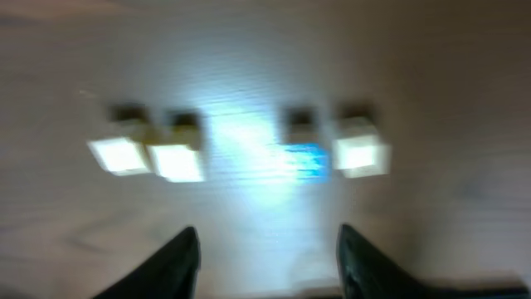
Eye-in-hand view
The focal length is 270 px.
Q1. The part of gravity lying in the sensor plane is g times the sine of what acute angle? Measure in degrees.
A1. about 33 deg

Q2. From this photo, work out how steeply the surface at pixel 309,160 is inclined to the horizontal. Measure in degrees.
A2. about 9 deg

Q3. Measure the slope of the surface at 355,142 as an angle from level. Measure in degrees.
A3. about 80 deg

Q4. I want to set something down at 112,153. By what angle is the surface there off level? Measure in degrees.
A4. about 7 deg

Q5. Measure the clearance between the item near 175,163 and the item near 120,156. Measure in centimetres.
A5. about 1.1 centimeters

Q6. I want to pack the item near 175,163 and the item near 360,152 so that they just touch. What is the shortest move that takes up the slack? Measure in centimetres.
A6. about 10.7 centimeters

